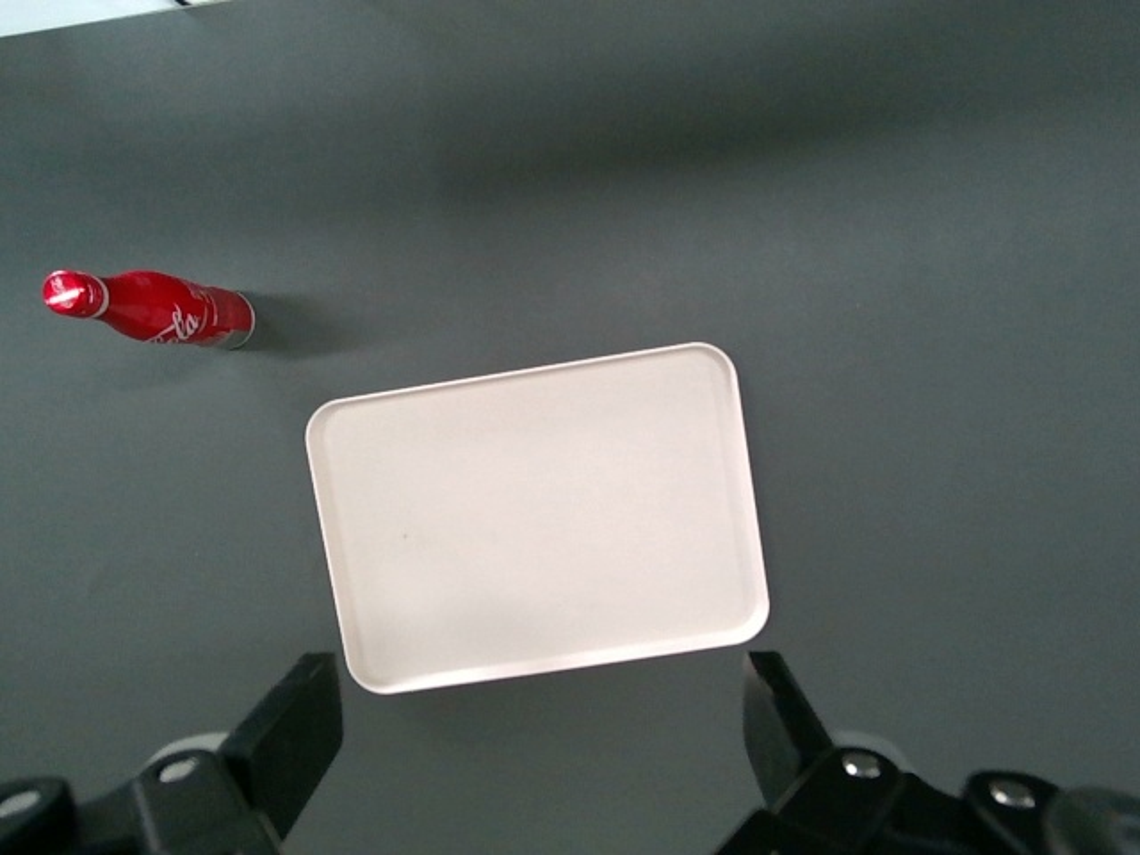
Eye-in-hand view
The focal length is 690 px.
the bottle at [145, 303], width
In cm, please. About 4.8 centimeters
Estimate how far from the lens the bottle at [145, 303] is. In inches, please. About 18.5 inches
